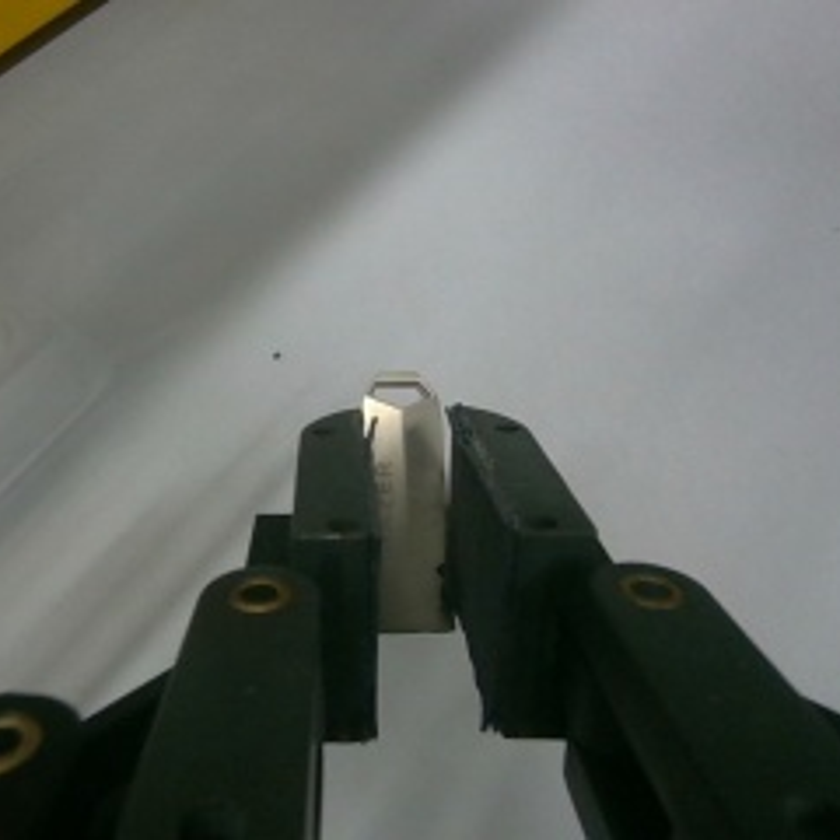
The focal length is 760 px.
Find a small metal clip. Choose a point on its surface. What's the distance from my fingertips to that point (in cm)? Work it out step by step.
Where the fingertips would meet: pixel (415, 463), depth ≈ 11.2 cm
Small metal clip: pixel (411, 509), depth ≈ 9.2 cm
Ahead = object depth − fingertip depth = 9.2 − 11.2 = -2.0 cm
Right of the fingertips ≈ -0.2 cm
Down from the fingertips ≈ 0.4 cm
Distance = √(ahead² + right² + down²) = √((-2.0)² + (-0.2)² + 0.4²) = 2.0 cm
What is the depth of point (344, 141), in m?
0.183
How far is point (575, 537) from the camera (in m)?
0.073
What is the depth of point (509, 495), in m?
0.079
